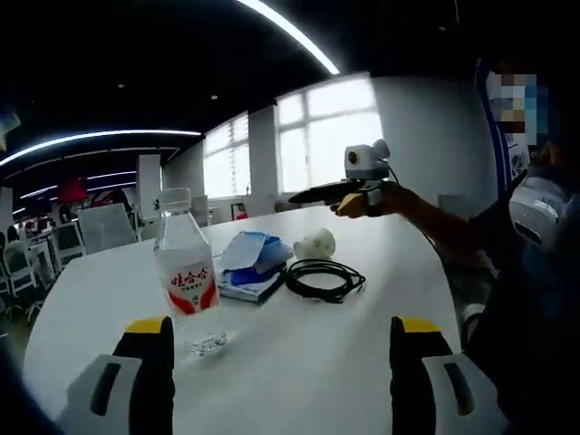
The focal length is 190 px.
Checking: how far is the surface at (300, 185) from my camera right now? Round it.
roughly 302 cm
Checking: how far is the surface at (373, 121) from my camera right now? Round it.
roughly 210 cm
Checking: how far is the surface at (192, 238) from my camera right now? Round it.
roughly 15 cm
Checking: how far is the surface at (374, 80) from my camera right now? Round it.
roughly 188 cm
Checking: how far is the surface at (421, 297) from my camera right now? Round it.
roughly 24 cm
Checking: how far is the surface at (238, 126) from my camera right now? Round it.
roughly 360 cm
